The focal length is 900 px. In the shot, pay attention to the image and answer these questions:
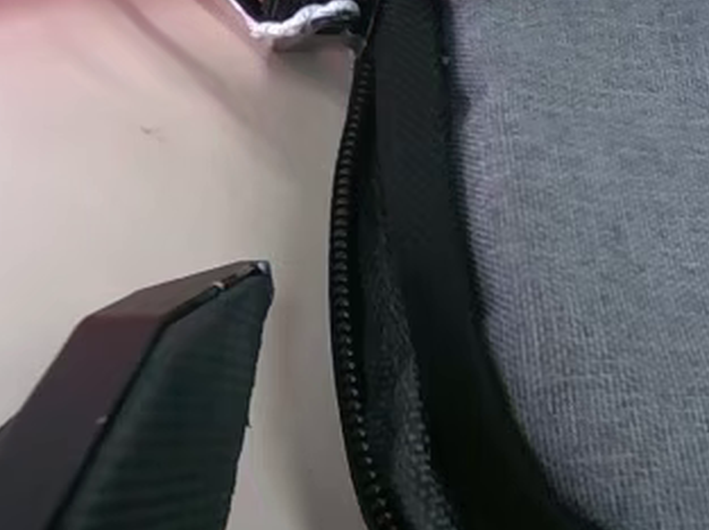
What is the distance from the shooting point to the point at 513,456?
8.8 centimetres

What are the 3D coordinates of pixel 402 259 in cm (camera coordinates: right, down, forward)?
(0.5, -0.1, 10.0)

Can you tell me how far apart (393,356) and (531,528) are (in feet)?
0.08

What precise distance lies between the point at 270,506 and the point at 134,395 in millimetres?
45

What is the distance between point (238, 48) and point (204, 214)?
3.6 centimetres

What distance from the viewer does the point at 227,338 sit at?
9.4 centimetres

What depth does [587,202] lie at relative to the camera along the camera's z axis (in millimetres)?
101

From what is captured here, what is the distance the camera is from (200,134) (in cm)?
14.7

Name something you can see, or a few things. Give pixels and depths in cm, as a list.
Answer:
- black zipper (345,354): 10.6 cm

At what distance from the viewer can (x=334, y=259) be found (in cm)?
11.2

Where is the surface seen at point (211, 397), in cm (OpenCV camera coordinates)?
(-1.3, 1.2, 8.8)

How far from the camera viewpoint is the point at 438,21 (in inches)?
4.70

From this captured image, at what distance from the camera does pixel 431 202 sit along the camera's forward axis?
0.335ft

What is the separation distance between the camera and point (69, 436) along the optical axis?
2.66 inches

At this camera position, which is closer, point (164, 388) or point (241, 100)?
point (164, 388)

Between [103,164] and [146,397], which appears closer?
[146,397]

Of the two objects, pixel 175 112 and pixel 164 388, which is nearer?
pixel 164 388

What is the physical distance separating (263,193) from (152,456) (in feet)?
0.24
